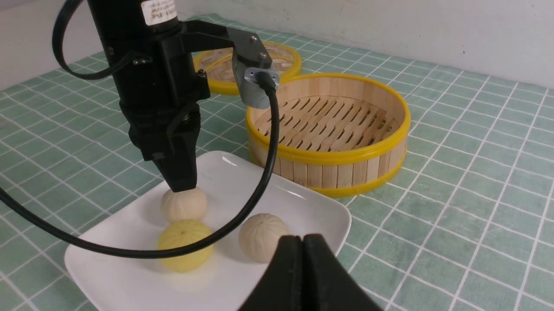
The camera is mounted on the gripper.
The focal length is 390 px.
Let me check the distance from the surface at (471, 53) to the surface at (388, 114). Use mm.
Close to 295 mm.
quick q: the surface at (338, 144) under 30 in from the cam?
yep
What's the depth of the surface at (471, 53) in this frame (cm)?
About 75.2 cm.
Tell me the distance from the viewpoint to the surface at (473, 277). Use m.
Depth: 0.399 m.
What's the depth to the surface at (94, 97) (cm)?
Looks like 76.7 cm.
